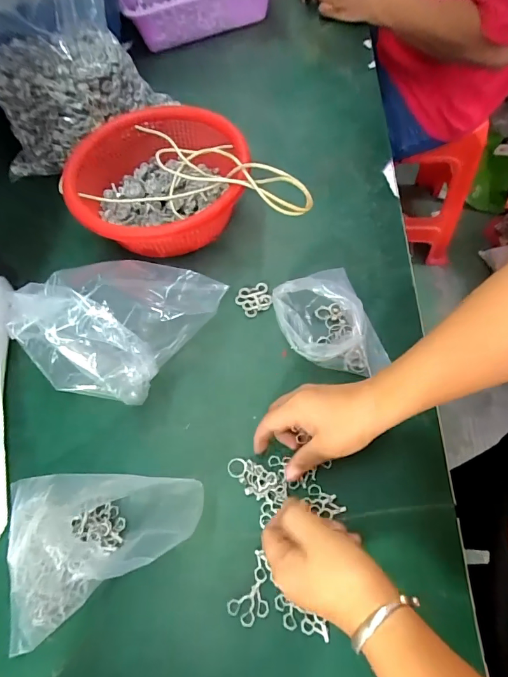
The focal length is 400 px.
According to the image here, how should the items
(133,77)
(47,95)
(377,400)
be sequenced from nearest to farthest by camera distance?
(377,400) → (47,95) → (133,77)

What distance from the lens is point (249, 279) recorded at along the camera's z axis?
0.507 meters

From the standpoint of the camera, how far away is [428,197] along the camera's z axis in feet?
4.539

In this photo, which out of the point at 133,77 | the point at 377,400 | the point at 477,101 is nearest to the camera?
the point at 377,400

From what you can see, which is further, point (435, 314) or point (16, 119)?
point (435, 314)

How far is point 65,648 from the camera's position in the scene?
334 mm

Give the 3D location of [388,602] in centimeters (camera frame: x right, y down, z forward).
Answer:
(8.7, 17.0, 25.6)

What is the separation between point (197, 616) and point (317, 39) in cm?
88.5

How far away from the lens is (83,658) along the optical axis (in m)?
0.332

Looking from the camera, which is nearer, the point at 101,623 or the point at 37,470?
the point at 101,623

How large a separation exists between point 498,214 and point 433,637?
1.457 m

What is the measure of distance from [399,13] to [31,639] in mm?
974

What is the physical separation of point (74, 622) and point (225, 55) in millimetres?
863

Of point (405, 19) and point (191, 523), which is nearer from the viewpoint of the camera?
point (191, 523)

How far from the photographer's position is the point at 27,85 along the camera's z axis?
52.7 cm

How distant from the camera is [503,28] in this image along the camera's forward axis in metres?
0.610

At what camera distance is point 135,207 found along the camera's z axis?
0.523 m

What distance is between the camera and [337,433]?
1.123 feet

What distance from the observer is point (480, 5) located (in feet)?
1.960

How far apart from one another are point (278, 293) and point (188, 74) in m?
0.539

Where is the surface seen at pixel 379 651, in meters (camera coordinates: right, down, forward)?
(0.077, 0.192, 0.244)

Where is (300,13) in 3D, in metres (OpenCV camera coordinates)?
(0.085, -0.587, 0.718)

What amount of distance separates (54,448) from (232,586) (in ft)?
0.767
